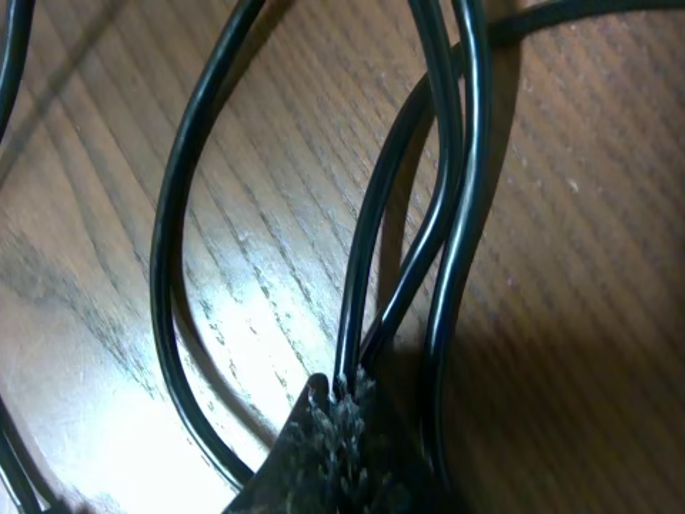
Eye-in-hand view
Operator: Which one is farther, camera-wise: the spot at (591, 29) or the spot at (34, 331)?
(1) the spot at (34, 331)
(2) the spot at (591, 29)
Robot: (1) the spot at (34, 331)
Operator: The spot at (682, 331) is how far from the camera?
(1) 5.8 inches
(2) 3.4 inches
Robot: (2) 3.4 inches
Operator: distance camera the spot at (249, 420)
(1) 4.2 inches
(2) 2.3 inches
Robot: (1) 4.2 inches
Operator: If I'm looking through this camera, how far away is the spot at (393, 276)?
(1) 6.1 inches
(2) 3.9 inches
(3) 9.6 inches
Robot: (2) 3.9 inches
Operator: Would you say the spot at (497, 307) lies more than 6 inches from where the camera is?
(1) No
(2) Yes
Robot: (1) No
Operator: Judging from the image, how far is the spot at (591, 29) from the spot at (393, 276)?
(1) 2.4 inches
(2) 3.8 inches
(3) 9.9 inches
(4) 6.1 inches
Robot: (1) 2.4 inches
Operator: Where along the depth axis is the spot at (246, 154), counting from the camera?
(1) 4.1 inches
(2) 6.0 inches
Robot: (1) 4.1 inches
